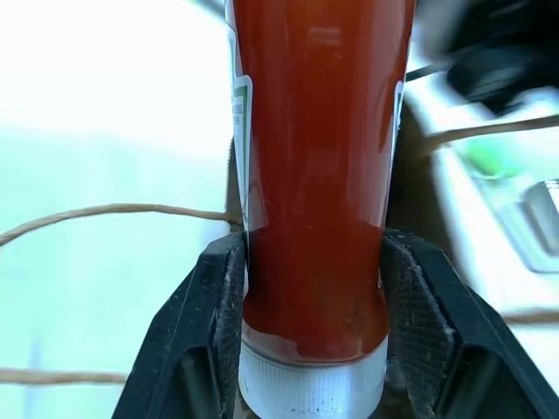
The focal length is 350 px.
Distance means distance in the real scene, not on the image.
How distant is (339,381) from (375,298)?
23mm

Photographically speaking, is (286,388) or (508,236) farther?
(508,236)

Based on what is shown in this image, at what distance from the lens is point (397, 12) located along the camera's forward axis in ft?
0.231

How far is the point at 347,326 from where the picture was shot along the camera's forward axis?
0.086 meters

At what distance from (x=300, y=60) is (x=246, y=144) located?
22 millimetres

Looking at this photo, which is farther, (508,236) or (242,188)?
(508,236)

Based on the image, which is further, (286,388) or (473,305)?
(286,388)

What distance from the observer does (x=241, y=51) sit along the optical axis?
0.246 ft

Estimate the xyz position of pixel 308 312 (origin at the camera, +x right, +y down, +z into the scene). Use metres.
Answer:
(0.008, 0.025, 0.085)

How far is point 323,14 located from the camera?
6.6cm

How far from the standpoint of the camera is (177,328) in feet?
0.203

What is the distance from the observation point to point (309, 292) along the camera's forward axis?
0.084 metres

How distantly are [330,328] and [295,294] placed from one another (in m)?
0.012

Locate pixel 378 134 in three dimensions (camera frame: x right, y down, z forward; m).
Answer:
(0.023, -0.017, 0.076)

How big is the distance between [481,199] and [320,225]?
404mm

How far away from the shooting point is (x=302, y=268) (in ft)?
0.270

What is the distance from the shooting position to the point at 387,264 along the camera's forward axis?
87mm
